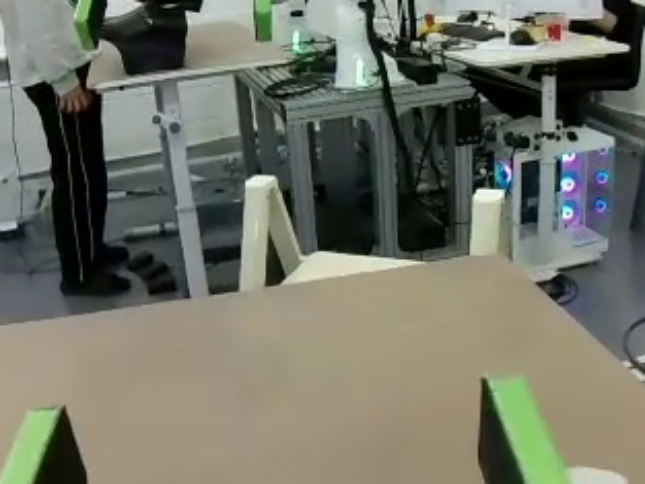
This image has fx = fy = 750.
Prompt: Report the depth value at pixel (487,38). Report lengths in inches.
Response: 101.1 in.

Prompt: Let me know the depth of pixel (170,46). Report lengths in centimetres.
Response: 215.0 cm.

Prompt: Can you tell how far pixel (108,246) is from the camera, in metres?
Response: 3.005 m.

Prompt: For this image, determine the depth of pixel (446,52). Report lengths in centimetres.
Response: 246.4 cm.

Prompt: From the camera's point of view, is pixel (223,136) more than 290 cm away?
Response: Yep.

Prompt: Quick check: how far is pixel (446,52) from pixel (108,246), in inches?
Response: 61.5 in.

